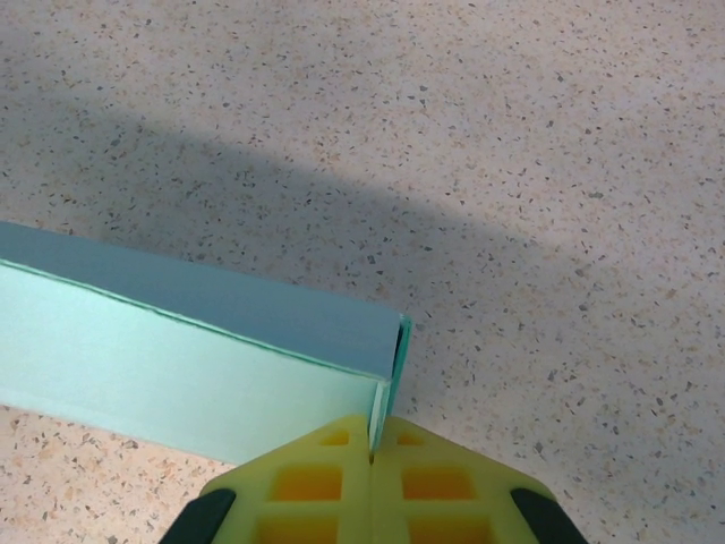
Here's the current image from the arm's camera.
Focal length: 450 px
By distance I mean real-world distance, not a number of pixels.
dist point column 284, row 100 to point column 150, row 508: 210 millimetres
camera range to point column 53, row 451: 191 millimetres
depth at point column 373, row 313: 100 millimetres
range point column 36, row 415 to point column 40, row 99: 174 millimetres
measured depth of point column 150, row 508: 184 millimetres
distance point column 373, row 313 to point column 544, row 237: 151 millimetres
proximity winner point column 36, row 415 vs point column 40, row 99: Point column 36, row 415
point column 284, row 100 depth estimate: 246 millimetres
